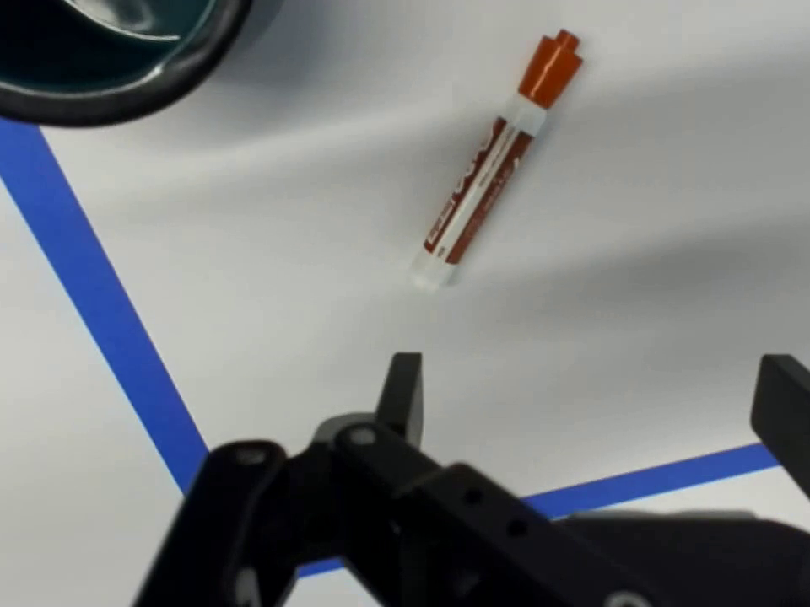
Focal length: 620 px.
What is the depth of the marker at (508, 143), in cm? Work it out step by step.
True span ≈ 12.6 cm
Edges: (424, 288), (572, 34)
Span in the image = sqrt((572 - 424)^2 + (288 - 34)^2) = 294 px
Distance = focal length * true span / span in the image = 620 * 12.6 / 294 = 26.6 cm
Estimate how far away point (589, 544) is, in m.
0.088
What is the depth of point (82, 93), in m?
0.157
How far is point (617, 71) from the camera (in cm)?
25.7
